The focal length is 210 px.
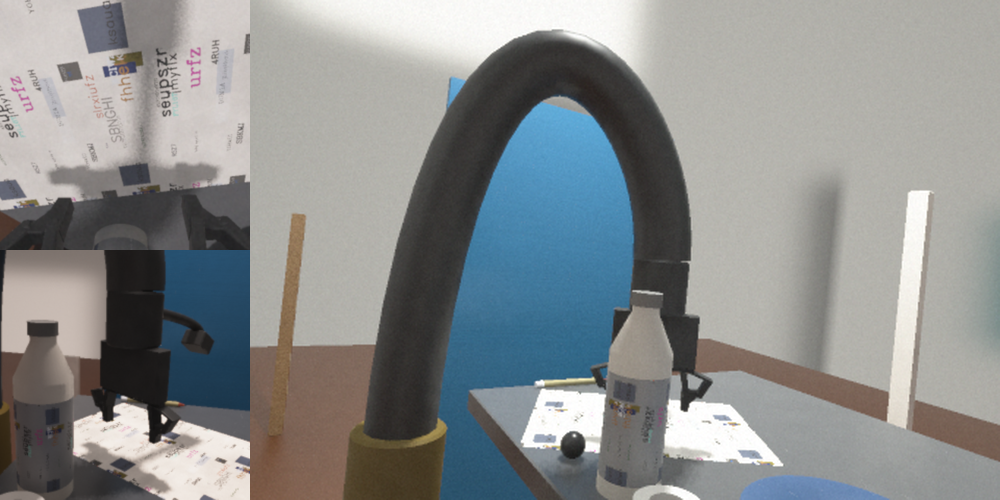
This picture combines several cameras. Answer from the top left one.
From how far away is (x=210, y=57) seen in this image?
131 mm

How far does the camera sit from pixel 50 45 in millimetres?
133

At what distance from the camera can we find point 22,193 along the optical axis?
0.203 m

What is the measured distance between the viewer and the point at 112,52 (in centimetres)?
13.3

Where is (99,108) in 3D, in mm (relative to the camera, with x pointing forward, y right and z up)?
(153, -18, 12)

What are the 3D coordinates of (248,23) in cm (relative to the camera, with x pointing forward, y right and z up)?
(12.0, 7.4, 6.1)

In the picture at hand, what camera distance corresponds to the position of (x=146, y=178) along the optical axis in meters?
0.187

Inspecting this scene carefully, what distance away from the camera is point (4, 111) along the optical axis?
0.517ft

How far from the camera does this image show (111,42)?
0.425 feet

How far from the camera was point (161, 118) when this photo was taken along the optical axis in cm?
15.5

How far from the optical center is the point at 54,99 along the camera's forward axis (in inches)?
5.95

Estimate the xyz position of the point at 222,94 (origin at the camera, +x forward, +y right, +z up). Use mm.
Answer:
(143, 70, 22)
